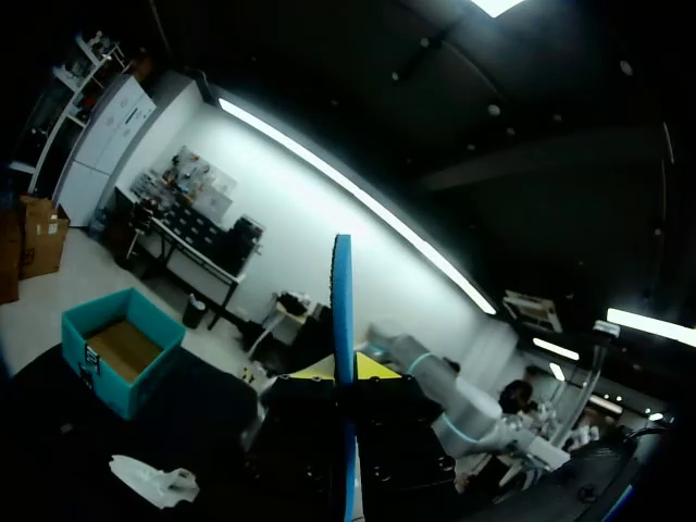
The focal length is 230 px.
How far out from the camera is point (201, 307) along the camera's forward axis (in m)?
2.087

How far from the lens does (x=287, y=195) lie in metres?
2.994

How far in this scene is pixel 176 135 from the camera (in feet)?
7.722

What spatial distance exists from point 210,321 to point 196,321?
47.6cm

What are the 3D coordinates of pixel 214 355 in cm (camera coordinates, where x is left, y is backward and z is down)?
(140.0, -197.8, 91.7)

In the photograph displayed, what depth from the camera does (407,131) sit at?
2.365 meters

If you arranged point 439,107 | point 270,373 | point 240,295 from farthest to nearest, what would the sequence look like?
point 240,295 → point 270,373 → point 439,107

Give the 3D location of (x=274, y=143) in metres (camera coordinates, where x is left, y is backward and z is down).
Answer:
(1.089, -2.891, -1.819)

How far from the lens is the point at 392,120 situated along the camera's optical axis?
7.642ft

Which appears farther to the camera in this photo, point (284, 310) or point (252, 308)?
point (252, 308)

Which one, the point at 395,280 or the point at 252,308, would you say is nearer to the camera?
the point at 252,308

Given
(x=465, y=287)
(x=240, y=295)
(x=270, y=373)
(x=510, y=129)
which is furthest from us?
(x=465, y=287)

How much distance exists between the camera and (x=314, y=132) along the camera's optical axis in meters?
2.660

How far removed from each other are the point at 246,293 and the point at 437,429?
2.969 metres

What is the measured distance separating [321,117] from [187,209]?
6.928 feet

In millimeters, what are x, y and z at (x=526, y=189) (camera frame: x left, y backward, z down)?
(-1975, -1878, -860)

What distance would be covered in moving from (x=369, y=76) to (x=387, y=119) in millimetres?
630

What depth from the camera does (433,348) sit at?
13.111 ft

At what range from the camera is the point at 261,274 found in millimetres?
2939

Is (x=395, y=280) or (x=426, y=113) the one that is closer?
(x=426, y=113)

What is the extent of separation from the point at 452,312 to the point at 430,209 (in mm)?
2093

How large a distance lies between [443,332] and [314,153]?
12.353 ft

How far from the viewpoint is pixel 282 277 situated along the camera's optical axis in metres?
3.028
